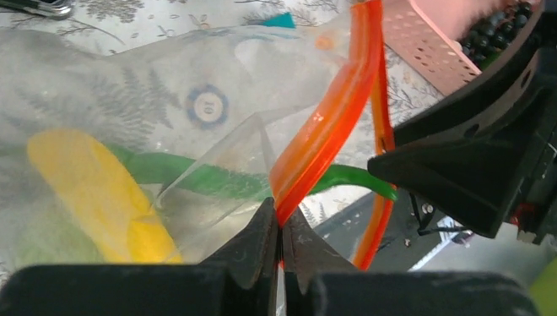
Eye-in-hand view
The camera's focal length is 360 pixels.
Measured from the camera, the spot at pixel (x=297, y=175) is 4.7 in away.
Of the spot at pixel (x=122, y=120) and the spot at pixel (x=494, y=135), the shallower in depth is the spot at pixel (x=494, y=135).
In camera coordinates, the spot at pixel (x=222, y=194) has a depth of 11.8 in.
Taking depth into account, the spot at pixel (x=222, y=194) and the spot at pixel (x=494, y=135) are 8.1 in apart.
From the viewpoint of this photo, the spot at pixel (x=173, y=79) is 12.4 in away.
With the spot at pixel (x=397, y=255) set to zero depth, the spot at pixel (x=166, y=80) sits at -6.4 in.
